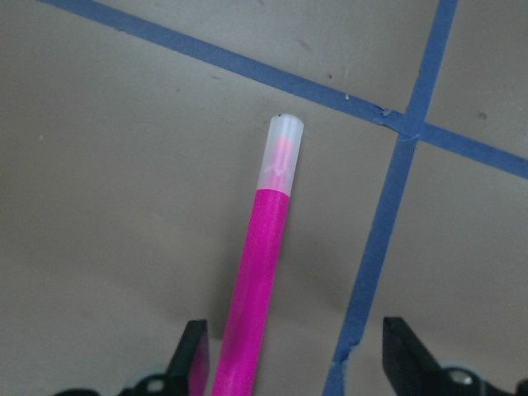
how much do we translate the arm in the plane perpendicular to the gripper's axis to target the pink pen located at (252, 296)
0.017 m left, 0.017 m up
